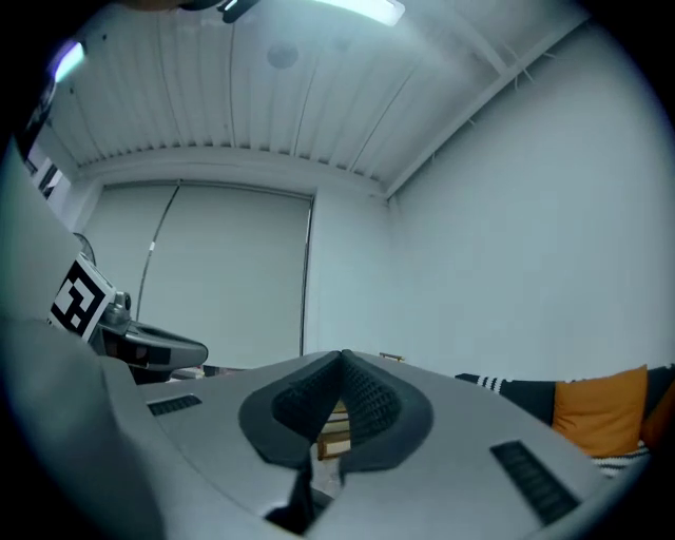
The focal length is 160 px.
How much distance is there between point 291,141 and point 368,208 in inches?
56.32

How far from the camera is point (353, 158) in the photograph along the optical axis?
200.3 centimetres

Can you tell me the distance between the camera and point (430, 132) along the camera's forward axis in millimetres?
1440

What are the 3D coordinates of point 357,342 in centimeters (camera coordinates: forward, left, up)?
(170.2, -22.0, -80.0)

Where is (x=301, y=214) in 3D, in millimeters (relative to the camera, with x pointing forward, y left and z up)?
(2123, 501, 777)

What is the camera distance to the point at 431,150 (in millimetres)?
1564

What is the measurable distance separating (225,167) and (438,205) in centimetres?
274.7

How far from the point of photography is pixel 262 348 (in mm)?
1543

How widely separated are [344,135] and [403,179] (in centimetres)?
104.4

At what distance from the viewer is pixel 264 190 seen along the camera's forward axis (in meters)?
1.997

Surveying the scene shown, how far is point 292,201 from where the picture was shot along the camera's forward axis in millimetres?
2127

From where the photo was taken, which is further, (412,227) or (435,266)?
(412,227)

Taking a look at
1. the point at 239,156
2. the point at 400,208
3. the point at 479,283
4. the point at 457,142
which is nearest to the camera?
the point at 479,283

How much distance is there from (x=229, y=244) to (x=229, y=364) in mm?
1352

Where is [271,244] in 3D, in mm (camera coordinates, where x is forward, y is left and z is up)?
(1870, 804, 326)

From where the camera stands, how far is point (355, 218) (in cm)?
217.3

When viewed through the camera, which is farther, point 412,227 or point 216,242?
point 412,227

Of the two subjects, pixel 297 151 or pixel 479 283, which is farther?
pixel 297 151

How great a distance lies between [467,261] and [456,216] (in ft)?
1.667

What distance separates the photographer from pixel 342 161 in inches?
81.58

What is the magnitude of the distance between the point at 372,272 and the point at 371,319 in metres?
0.581

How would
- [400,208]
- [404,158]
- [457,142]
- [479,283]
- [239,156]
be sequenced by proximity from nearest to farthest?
[479,283] < [457,142] < [239,156] < [404,158] < [400,208]

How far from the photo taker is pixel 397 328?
1.928 meters
